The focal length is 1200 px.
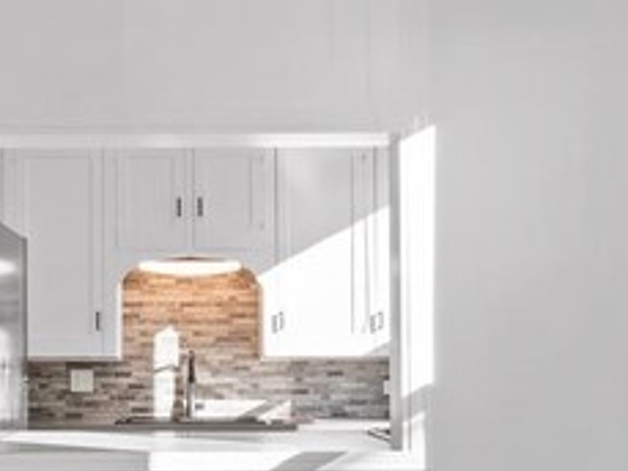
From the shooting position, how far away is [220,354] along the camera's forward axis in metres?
6.35

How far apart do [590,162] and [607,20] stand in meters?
0.37

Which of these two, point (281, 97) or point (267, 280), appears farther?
point (267, 280)

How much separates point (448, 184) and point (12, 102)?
115 centimetres

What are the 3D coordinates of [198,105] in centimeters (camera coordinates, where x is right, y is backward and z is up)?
(-30, -312, 34)

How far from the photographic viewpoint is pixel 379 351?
604 cm

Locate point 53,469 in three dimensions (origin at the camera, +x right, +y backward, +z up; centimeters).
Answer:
(-67, -300, -60)

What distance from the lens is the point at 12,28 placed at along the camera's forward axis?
3083mm

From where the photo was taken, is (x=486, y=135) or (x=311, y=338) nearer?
(x=486, y=135)

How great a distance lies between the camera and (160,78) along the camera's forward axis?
10.2ft

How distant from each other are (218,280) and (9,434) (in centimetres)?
298

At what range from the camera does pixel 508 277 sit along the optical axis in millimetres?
3193

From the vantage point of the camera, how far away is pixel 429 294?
3.16m

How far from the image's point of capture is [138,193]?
5.95 m

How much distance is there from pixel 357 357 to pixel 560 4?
314 centimetres

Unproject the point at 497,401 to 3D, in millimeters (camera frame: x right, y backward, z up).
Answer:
(472, -3160, -432)

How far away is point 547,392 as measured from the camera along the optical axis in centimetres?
317

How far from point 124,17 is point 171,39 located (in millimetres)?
133

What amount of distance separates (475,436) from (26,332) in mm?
3270

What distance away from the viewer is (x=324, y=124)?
124 inches

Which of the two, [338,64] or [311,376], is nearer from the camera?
[338,64]
